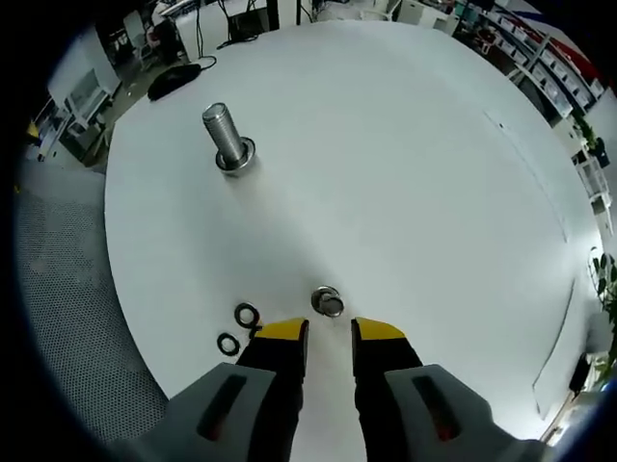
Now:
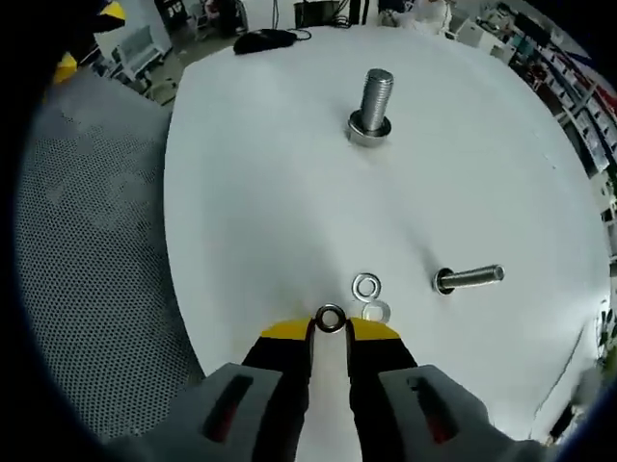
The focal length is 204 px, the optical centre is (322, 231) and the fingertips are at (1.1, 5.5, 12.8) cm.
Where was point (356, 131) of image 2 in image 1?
[223, 166]
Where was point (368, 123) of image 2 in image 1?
[230, 155]
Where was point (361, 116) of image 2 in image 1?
[222, 151]
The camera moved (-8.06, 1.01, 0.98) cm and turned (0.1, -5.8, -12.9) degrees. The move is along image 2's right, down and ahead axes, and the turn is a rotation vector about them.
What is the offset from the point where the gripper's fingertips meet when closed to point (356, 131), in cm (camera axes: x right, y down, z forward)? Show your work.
Same point in image 1: (223, 166)
Lens distortion: too large to triangulate
Estimated depth: about 15.0 cm
Right of the camera: about 2.8 cm
Down from the camera: about -8.1 cm
From the fingertips = (right, down, depth) - fingertips = (2.8, -8.1, 15.0) - (1.1, 5.5, 12.8) = (1.7, -13.6, 2.2) cm
Between the fingers? no
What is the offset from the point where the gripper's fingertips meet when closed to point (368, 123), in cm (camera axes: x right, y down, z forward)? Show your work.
Same point in image 1: (230, 155)
Lens distortion: too large to triangulate
Estimated depth: about 14.2 cm
Right of the camera: about 3.7 cm
Down from the camera: about -8.5 cm
From the fingertips = (right, down, depth) - fingertips = (3.7, -8.5, 14.2) - (1.1, 5.5, 12.8) = (2.6, -14.0, 1.4) cm
Between the fingers? no
